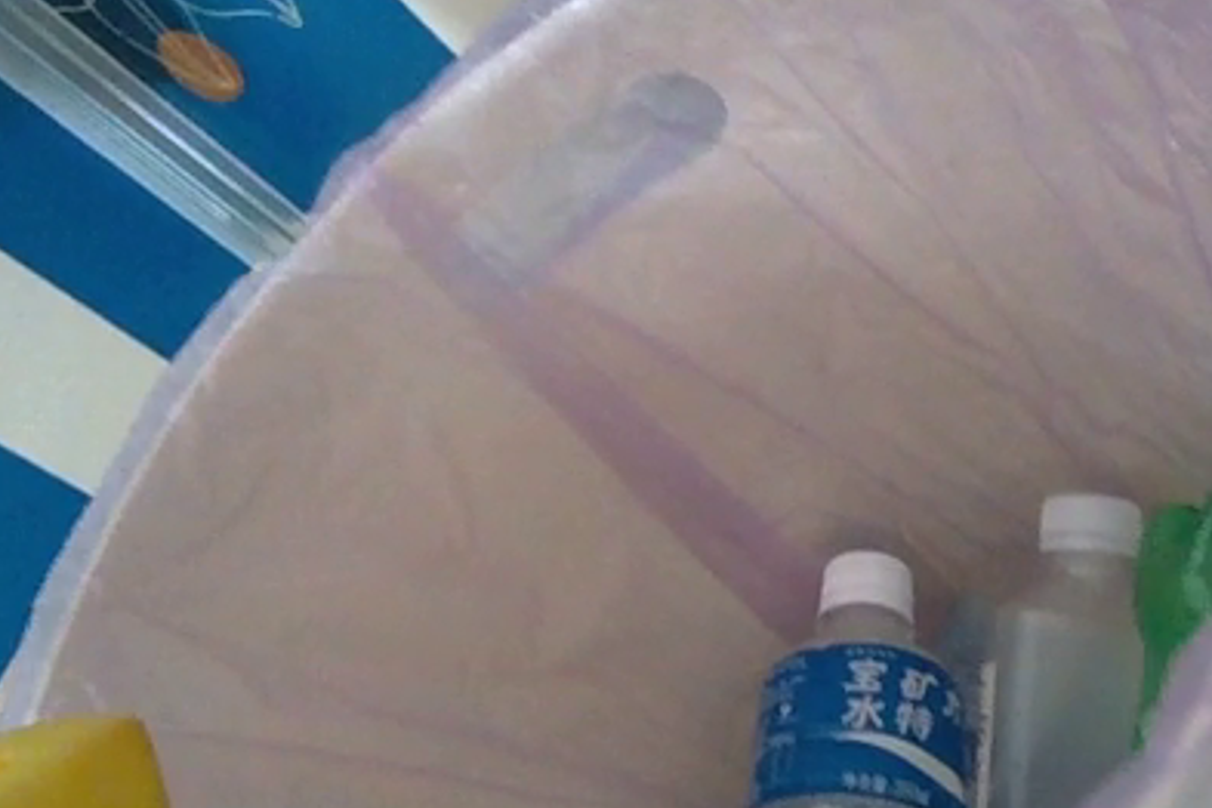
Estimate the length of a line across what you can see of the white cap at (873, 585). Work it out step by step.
Physical size ≈ 2.9 cm
Endpoints: (823, 582), (912, 588)
Apparent size = √((912 - 823)² + (588 - 582)²) = 89 px
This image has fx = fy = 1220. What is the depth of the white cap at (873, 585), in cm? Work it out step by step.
Distance from the camera = focal length × physical size / apparent size = 1220 × 2.9 / 89 = 39.8 cm
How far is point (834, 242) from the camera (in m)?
0.33
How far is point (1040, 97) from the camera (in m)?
0.29
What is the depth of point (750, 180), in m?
0.32
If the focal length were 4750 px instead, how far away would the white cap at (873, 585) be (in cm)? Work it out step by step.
Distance from the camera = focal length × physical size / apparent size = 4750 × 2.9 / 89 = 154.8 cm
